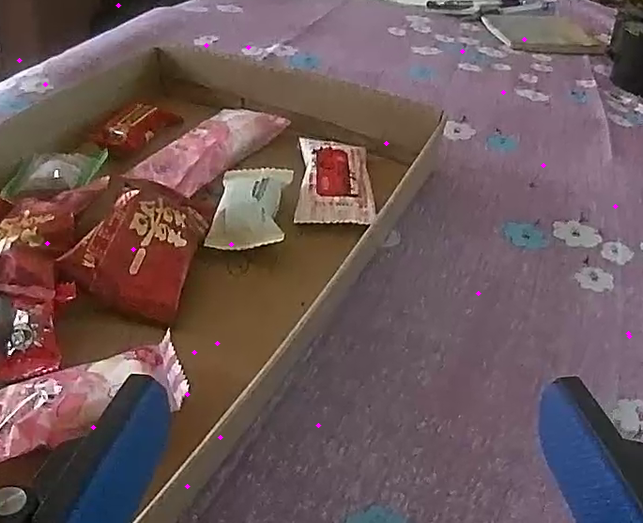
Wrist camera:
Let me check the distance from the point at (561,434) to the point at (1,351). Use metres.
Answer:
0.189 m.
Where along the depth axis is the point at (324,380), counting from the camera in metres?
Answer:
0.207 m.
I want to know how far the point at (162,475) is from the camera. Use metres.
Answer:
0.171 m.
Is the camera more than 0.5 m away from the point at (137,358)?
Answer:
Nope.
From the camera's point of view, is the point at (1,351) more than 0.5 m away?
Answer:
Nope.
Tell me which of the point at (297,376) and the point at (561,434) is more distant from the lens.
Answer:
The point at (297,376).
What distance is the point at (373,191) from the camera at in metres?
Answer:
0.292 m.
